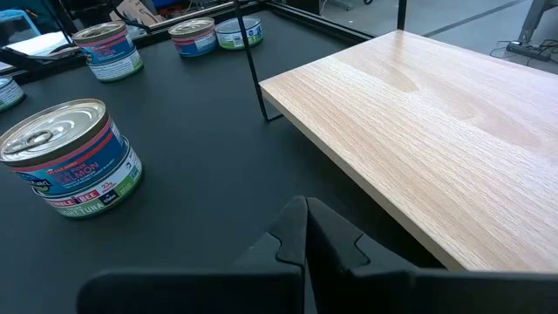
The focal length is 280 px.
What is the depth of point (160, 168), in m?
0.291
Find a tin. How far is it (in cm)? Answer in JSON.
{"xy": [12, 95], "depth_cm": 46.8}
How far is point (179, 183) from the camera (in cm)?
27.0
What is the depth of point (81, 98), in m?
0.458
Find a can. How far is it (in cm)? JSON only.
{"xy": [193, 34], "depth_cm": 49.6}
